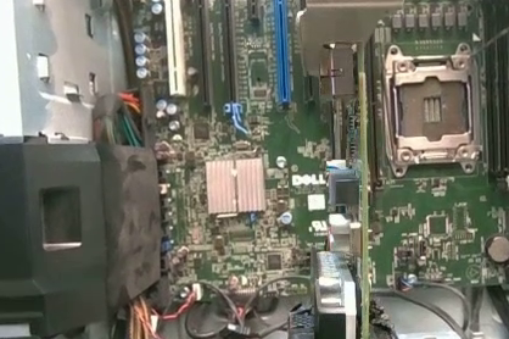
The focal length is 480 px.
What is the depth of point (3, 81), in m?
0.23
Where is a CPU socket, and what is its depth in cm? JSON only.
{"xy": [431, 90], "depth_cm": 37.6}
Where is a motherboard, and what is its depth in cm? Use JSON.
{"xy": [252, 144], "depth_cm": 37.7}
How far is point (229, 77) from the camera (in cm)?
37.1
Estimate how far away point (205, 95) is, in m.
0.37
